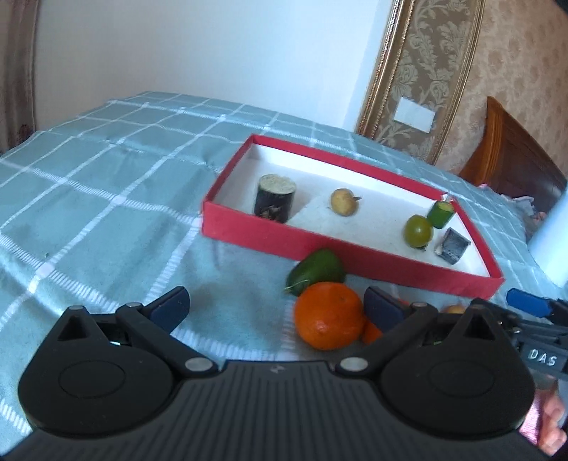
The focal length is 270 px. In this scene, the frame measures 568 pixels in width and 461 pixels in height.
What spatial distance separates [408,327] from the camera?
0.252 ft

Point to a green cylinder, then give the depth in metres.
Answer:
(440, 214), 0.307 metres

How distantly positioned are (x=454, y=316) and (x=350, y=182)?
0.948 ft

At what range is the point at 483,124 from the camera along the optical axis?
891 millimetres

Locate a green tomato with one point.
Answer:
(418,231)

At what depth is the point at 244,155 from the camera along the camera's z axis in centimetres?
31.3

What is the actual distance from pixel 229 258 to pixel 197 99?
540 millimetres

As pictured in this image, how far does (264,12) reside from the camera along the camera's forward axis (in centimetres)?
63.0

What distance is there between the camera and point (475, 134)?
92.1cm

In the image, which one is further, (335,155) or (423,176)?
(423,176)

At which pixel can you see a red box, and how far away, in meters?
(319, 244), 0.193 meters

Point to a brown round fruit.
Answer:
(342, 202)

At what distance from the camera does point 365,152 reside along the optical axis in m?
0.524

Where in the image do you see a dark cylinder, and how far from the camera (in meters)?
(275, 198), 0.224 meters

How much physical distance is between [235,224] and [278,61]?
2.474ft

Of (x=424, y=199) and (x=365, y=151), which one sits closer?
(x=424, y=199)

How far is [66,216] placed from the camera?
18.5 centimetres

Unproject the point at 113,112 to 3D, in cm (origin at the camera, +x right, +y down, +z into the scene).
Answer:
(-32.5, -22.3, 41.9)

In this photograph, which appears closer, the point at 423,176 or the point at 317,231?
the point at 317,231

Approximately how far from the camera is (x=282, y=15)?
0.639 meters

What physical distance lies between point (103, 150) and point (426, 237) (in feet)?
1.349

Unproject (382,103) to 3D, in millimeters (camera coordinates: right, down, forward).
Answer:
(348, -399, 760)

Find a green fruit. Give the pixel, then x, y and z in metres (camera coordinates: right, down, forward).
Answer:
[317, 271], at (0.027, 0.031, 0.174)
